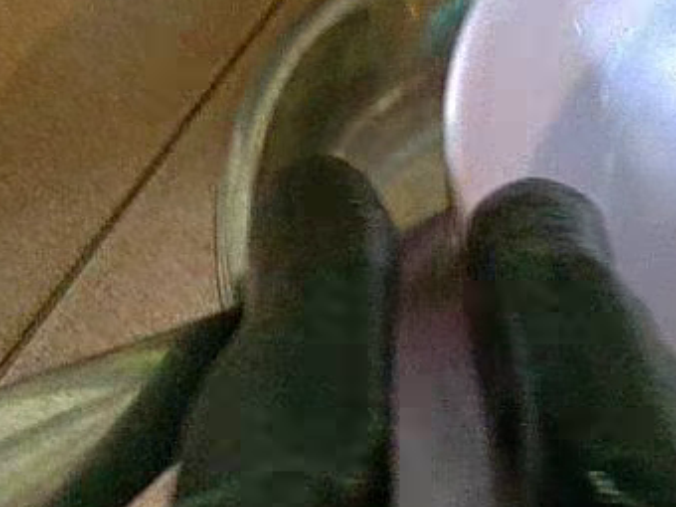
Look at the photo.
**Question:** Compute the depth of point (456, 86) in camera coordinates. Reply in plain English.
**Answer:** Depth: 121 millimeters.

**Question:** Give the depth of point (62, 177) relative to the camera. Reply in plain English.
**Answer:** It's roughly 157 millimeters from the lens.

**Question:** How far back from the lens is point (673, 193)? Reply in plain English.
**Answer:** Roughly 156 millimeters.

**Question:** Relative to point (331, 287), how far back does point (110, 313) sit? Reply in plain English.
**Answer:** It's 72 millimeters deeper.

